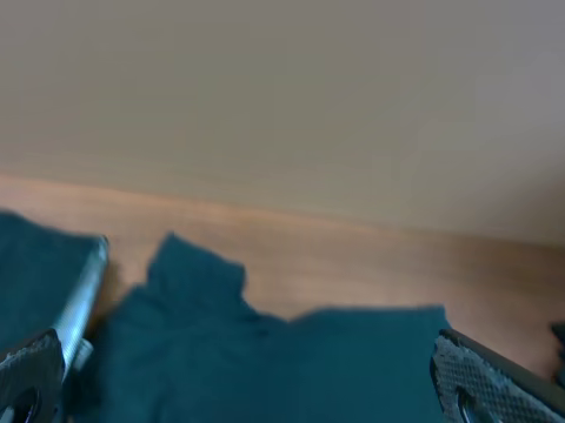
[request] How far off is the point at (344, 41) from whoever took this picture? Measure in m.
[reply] Looks like 0.473m.
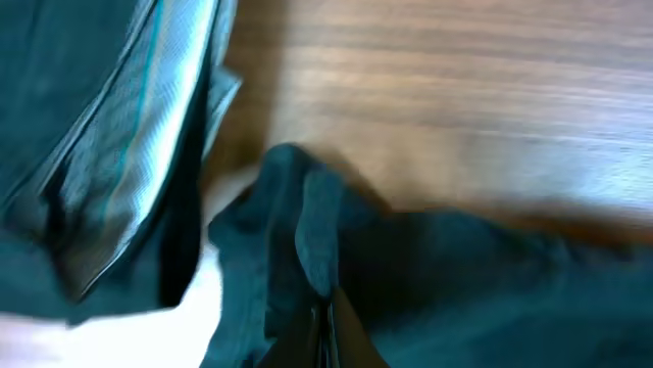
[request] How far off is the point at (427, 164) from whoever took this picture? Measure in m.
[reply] Looks like 0.211m.
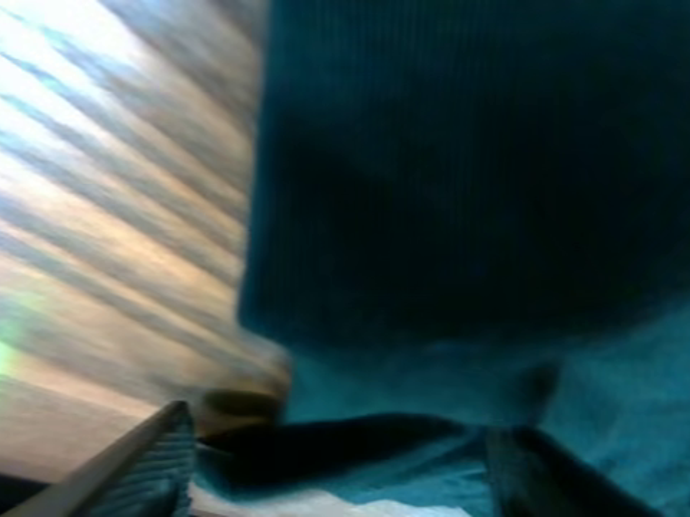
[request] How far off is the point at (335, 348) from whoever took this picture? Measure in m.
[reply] Looks like 0.073m.
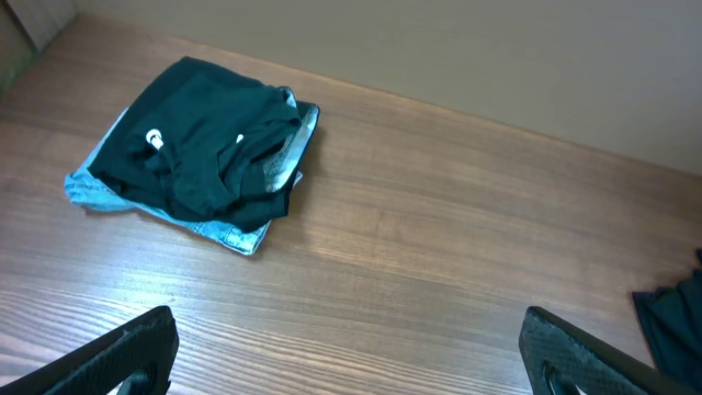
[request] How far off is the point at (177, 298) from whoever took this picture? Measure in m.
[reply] Looks like 0.460m.
